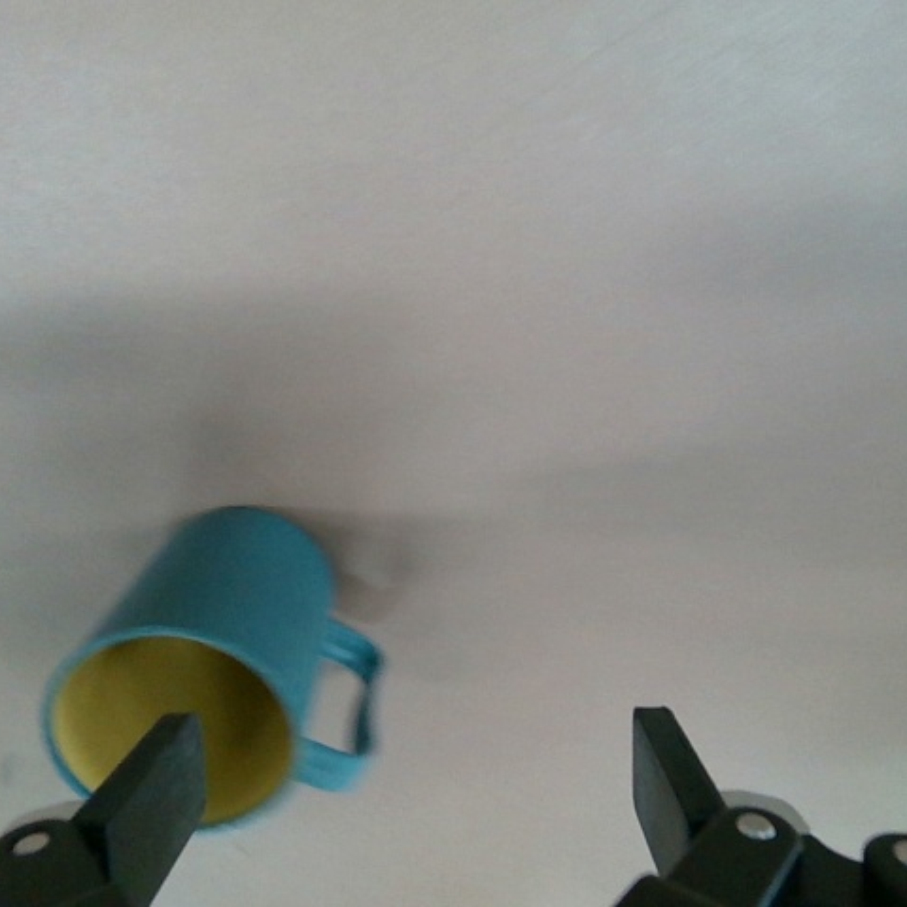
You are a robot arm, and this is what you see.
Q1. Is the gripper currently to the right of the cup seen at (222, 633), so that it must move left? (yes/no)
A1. yes

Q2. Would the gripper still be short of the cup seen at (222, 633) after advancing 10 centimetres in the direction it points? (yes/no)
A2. no

